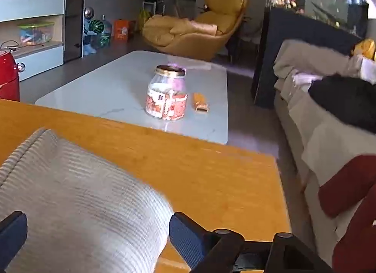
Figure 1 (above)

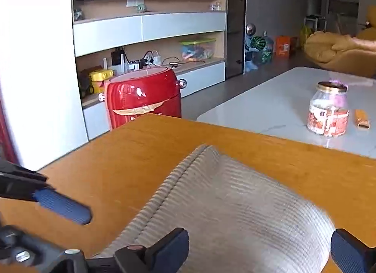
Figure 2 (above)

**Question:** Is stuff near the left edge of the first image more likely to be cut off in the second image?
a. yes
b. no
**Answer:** b

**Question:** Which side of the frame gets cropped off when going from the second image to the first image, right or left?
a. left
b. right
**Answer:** a

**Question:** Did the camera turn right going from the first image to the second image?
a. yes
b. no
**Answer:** b

